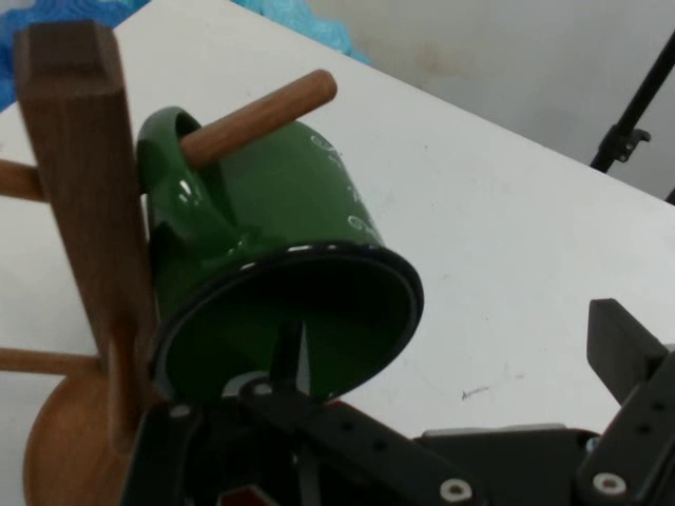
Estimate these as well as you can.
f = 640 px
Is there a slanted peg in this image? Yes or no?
yes
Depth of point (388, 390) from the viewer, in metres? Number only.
0.440
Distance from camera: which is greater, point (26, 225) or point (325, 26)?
point (325, 26)
